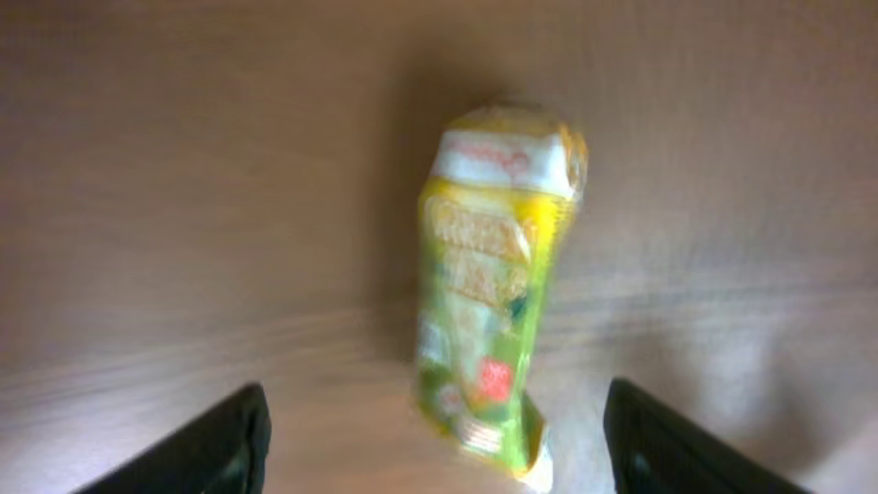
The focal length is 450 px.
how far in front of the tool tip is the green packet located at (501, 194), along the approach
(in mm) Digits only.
62
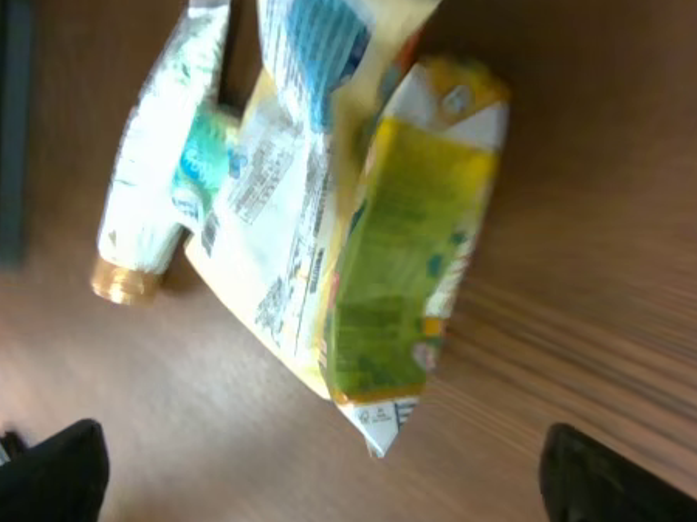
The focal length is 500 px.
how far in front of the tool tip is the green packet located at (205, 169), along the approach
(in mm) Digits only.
243
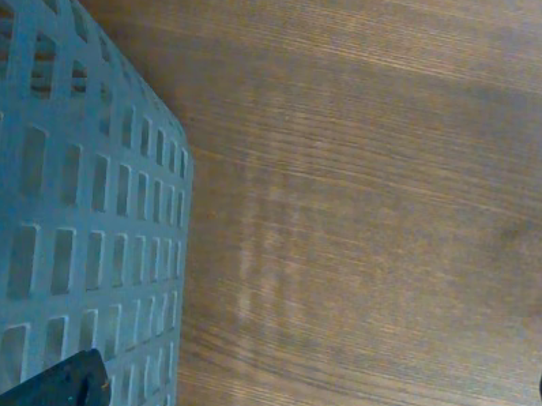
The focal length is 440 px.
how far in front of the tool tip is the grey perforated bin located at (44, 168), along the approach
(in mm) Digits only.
86
